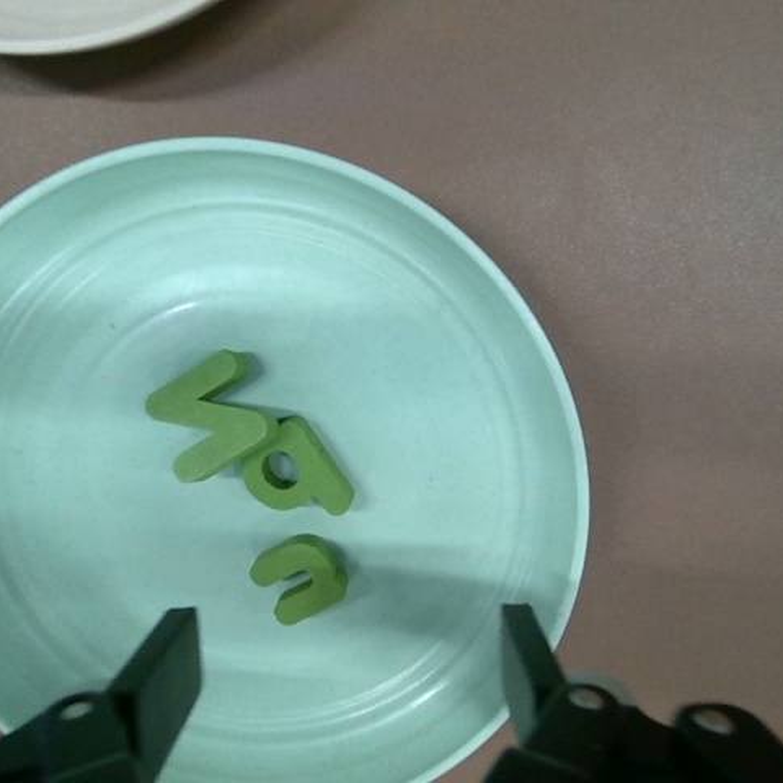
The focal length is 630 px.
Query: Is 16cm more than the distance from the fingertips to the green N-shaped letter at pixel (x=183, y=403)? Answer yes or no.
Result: Yes.
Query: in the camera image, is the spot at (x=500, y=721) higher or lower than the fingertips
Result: Lower.
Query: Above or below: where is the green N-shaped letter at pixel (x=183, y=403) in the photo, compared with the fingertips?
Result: Above.
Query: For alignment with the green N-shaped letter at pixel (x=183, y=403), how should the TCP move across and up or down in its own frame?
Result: Left: 4.9cm / up: 5.5cm.
